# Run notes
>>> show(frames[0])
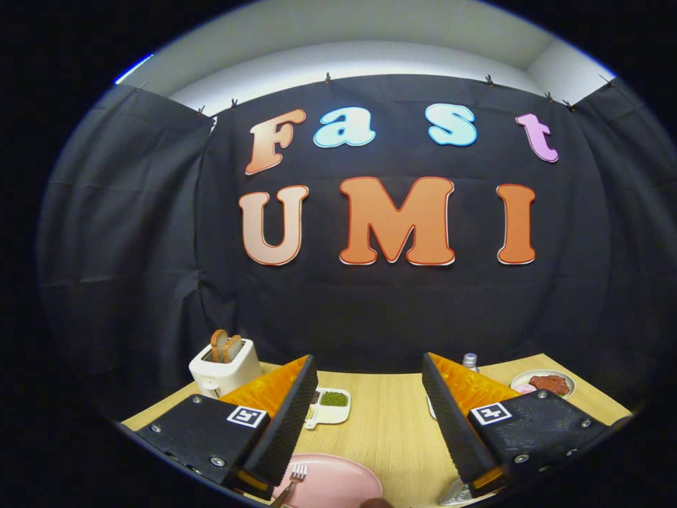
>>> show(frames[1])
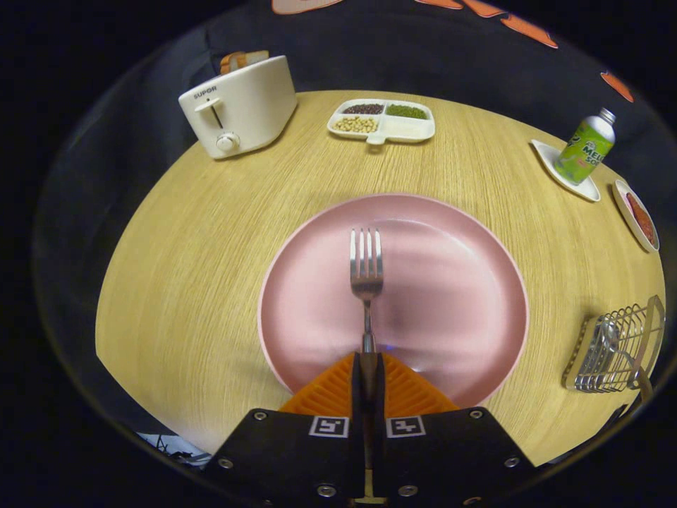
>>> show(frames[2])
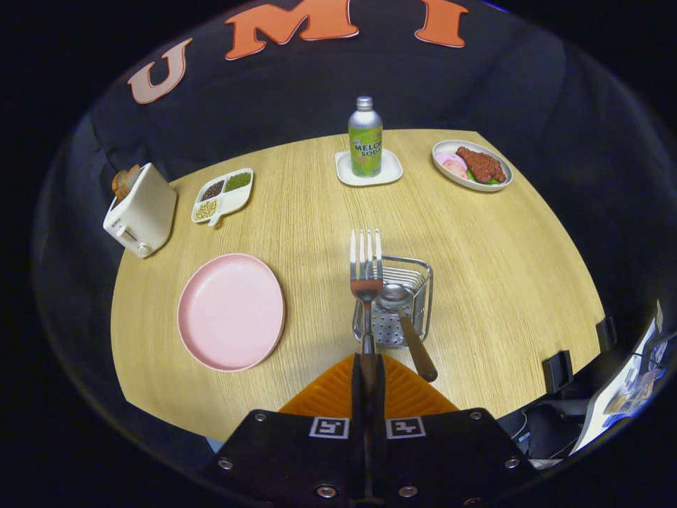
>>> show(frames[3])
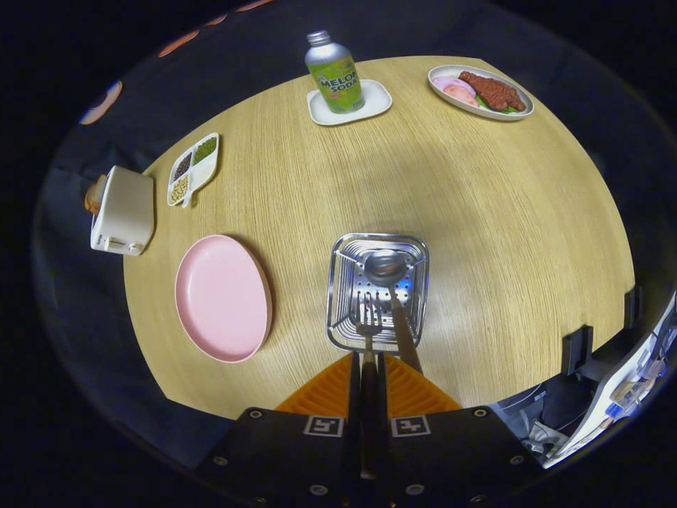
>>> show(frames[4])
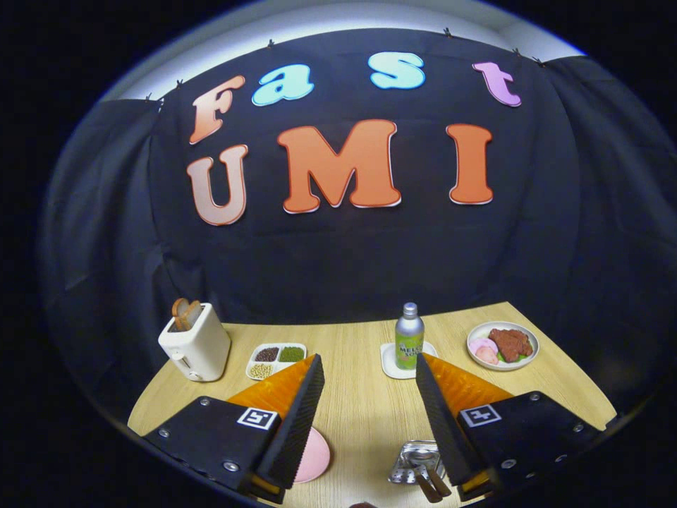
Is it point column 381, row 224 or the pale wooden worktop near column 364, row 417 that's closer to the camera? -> pale wooden worktop near column 364, row 417
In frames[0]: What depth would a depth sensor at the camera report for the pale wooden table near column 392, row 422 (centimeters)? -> 37.0
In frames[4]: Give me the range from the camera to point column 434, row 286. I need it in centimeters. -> 73.6
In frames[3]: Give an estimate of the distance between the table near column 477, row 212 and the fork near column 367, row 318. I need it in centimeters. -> 20.0
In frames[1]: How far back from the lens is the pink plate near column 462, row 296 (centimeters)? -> 16.6
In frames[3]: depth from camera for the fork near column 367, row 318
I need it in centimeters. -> 25.8
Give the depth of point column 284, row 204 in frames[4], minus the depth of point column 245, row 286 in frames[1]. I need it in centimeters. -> 50.7
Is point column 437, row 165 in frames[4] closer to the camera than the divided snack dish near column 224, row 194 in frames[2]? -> Nope
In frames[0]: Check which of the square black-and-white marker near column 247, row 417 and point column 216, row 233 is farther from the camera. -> point column 216, row 233
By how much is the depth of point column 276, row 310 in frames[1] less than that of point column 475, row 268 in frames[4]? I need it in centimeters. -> 51.3
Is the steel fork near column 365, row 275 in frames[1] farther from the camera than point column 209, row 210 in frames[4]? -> Nope
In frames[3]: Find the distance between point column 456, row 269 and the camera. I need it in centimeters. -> 24.3
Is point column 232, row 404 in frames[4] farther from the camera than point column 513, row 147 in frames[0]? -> Nope
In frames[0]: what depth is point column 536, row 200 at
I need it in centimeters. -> 54.7
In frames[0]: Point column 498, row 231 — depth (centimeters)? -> 60.3
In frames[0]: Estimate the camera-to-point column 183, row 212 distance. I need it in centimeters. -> 82.4
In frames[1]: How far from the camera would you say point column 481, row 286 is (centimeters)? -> 16.6
